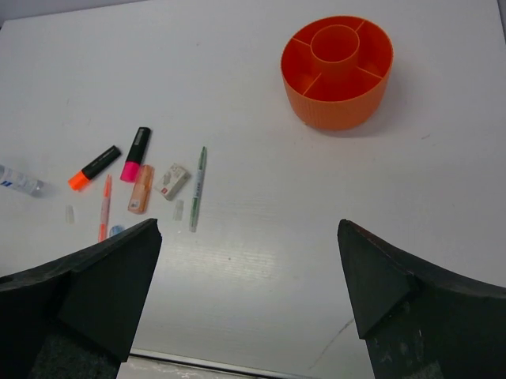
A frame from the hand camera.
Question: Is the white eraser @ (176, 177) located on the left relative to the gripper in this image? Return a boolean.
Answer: true

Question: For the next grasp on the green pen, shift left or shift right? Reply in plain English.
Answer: Hmm, left.

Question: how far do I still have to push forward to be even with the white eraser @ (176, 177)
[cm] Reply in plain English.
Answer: The white eraser @ (176, 177) is 25.3 cm ahead.

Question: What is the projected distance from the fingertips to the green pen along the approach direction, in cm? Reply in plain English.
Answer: About 21.9 cm along the axis.

